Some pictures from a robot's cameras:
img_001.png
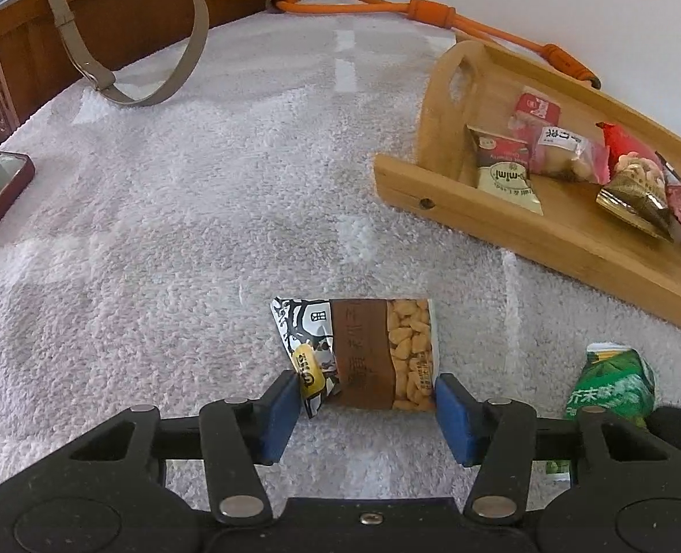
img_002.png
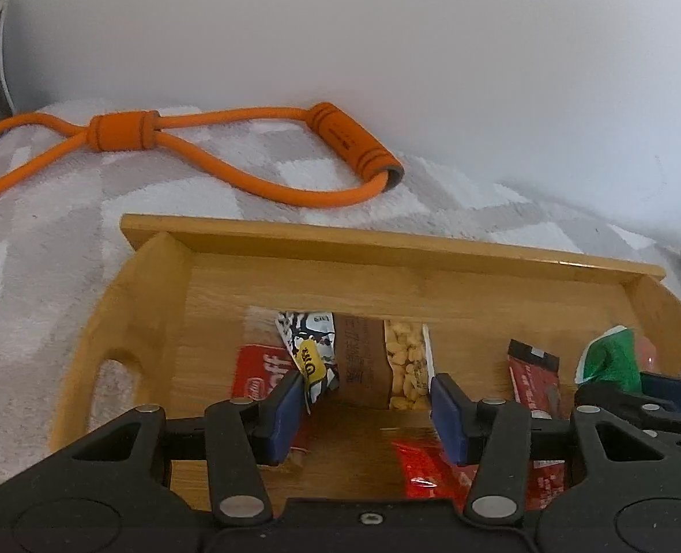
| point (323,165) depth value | 33cm. |
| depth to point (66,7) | 31cm. |
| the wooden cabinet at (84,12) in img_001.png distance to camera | 31cm. |
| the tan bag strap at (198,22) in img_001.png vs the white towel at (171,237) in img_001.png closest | The white towel. |
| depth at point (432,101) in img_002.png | 35cm. |
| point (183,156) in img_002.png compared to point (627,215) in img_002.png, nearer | Point (183,156) in img_002.png. |
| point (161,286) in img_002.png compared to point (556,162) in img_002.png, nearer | Point (161,286) in img_002.png. |
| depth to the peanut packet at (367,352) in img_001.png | 16cm. |
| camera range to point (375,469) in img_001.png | 16cm. |
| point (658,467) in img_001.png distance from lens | 6cm. |
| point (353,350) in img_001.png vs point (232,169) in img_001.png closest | Point (353,350) in img_001.png. |
